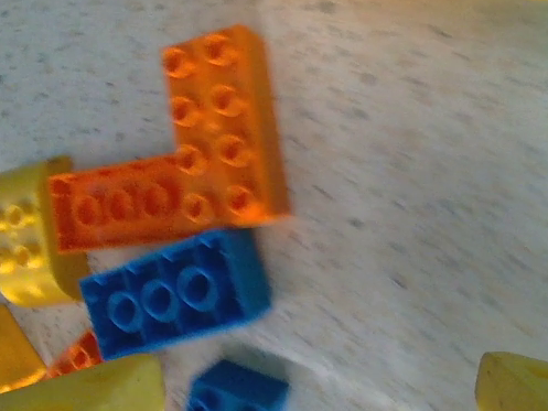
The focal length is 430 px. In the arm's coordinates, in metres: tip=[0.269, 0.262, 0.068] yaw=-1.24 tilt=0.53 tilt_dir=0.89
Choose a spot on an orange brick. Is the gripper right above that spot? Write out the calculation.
Orange brick: at (135, 206)
Going straight down, the gripper lands at: (369, 312)
Offset right in the image ≈ -0.087 m
Offset up in the image ≈ 0.037 m
Image right, in the arm's axes = (cos(yaw), sin(yaw)) = (cos(-1.24), sin(-1.24)) = (0.325, -0.946)
Image up, in the arm's axes = (-sin(yaw), cos(yaw)) = (0.946, 0.325)
Move = offset right × image right + offset up × image up = -0.087 × (0.325, -0.946) + 0.037 × (0.946, 0.325) = (0.007, 0.094) m
Goal = tip + move = (0.269, 0.262) + (0.007, 0.094) = (0.276, 0.356) m
Length of the move = √(0.007² + 0.094²) = 0.094 m
Lined up (within 0.02 m)? 0.094 ≥ 0.02, so no
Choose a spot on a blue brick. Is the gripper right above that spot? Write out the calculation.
Blue brick: at (173, 292)
Going straight down, the gripper lands at: (369, 312)
Offset right in the image ≈ -0.062 m
Offset up in the image ≈ 0.008 m
Image right, in the arm's axes = (cos(yaw), sin(yaw)) = (cos(-1.24), sin(-1.24)) = (0.325, -0.946)
Image up, in the arm's axes = (-sin(yaw), cos(yaw)) = (0.946, 0.325)
Move = offset right × image right + offset up × image up = -0.062 × (0.325, -0.946) + 0.008 × (0.946, 0.325) = (-0.013, 0.061) m
Goal = tip + move = (0.269, 0.262) + (-0.013, 0.061) = (0.256, 0.323) m
Length of the move = √((-0.013)² + 0.061²) = 0.062 m
Lined up (within 0.02 m)? 0.062 ≥ 0.02, so no
